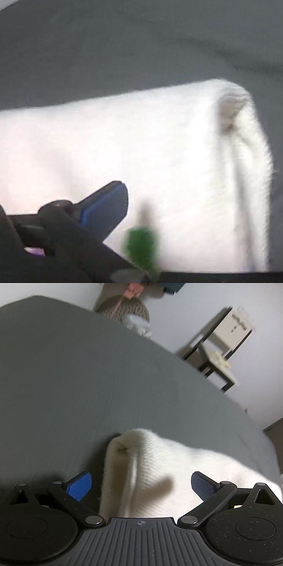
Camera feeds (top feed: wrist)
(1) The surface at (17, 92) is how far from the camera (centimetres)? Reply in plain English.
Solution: The surface at (17, 92) lies at roughly 44.9 cm from the camera.
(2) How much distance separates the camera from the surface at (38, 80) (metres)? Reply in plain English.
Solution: Seen from the camera, the surface at (38, 80) lies at a depth of 0.426 m.
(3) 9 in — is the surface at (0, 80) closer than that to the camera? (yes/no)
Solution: no
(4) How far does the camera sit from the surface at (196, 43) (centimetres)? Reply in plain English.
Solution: The estimated depth of the surface at (196, 43) from the camera is 28.9 cm.
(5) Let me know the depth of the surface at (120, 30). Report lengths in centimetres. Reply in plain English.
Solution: From the lens, the surface at (120, 30) is about 37.0 cm away.
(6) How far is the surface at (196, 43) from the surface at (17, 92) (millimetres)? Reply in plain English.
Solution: The distance of the surface at (196, 43) from the surface at (17, 92) is about 287 mm.
